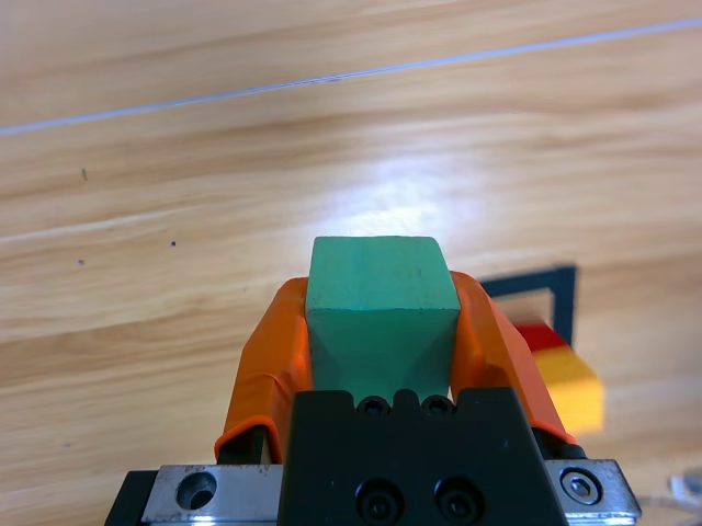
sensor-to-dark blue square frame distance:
33.1 cm.
